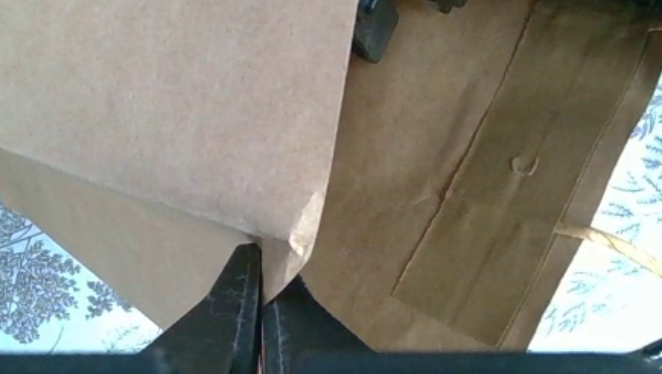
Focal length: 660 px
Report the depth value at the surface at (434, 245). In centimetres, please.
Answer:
22.7 centimetres.
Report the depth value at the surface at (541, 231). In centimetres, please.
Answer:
21.2 centimetres.
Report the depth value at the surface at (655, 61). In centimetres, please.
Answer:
20.8 centimetres.
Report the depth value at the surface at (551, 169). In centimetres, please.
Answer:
21.3 centimetres.
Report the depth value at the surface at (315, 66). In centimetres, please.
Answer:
12.5 centimetres.
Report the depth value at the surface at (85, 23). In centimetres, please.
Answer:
15.4 centimetres.
